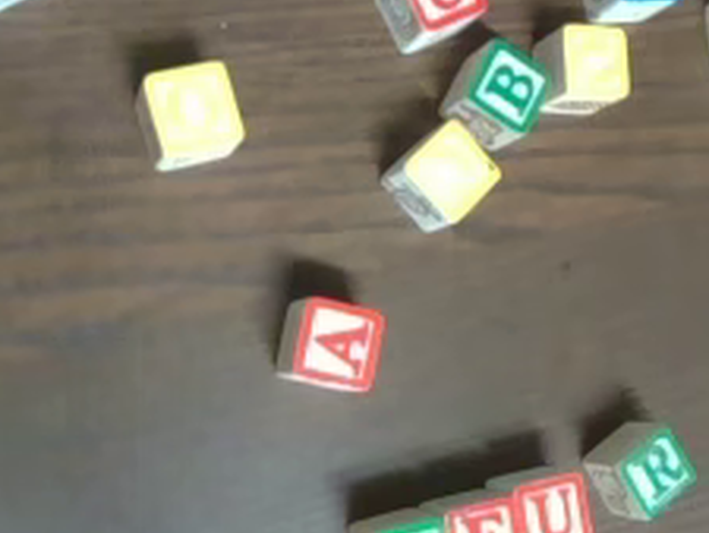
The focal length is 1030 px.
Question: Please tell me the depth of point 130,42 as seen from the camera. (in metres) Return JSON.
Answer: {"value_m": 0.398}

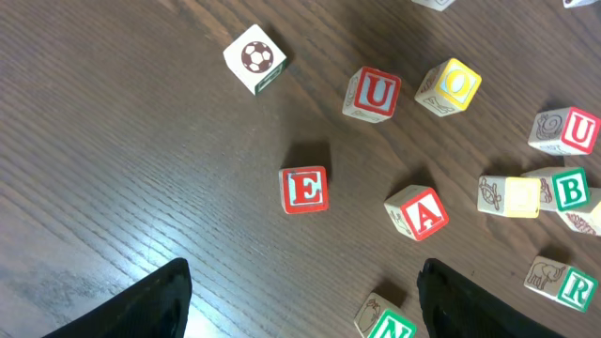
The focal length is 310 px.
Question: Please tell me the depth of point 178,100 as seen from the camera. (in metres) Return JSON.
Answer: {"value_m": 0.224}

